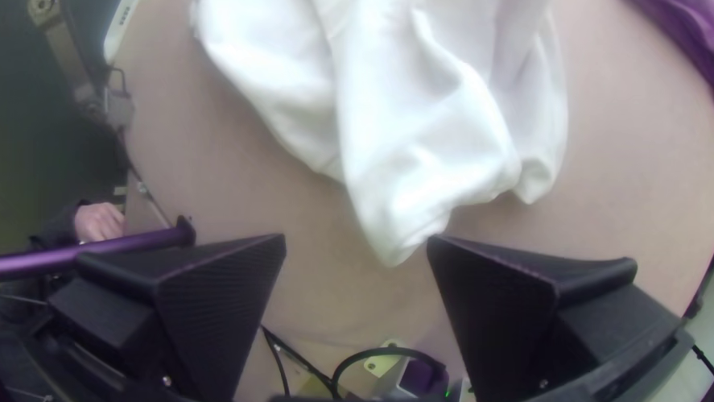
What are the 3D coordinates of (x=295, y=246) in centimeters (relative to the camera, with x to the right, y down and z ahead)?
(-6.1, 4.6, 26.9)

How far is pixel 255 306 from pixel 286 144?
0.156 meters

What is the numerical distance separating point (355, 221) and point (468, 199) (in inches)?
5.11

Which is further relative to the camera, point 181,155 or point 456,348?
point 181,155

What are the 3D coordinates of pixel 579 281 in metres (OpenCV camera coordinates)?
(0.046, 0.019, 0.042)

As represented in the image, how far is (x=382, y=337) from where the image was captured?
24.5cm

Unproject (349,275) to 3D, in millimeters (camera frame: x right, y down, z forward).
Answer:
(-7, 69, 250)

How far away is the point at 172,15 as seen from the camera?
33.6 centimetres

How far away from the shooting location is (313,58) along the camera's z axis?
22.9 cm

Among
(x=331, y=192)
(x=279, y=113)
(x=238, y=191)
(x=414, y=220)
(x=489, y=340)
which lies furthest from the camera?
(x=238, y=191)

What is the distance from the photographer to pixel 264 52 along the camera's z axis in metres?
0.222

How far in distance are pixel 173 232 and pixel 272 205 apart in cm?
17.9

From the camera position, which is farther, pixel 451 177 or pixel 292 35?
pixel 292 35

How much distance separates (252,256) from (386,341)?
205 millimetres

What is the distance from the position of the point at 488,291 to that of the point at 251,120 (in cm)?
27.7

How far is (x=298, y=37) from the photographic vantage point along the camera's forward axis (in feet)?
0.751

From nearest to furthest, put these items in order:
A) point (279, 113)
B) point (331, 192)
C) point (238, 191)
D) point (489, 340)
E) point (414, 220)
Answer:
1. point (489, 340)
2. point (414, 220)
3. point (279, 113)
4. point (331, 192)
5. point (238, 191)

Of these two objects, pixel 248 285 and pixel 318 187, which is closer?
pixel 248 285

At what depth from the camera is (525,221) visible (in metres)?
0.187

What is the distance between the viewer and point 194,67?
1.016 feet

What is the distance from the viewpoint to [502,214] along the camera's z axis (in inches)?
7.61

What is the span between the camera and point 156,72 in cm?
35.8
